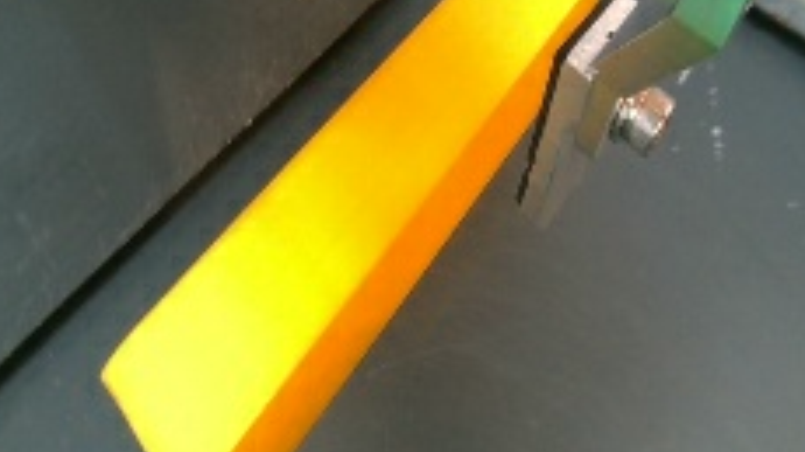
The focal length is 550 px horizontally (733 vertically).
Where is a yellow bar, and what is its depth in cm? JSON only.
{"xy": [222, 383], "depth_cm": 13.4}
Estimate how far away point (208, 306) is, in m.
0.143
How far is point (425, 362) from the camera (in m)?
0.175
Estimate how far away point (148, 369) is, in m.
0.135
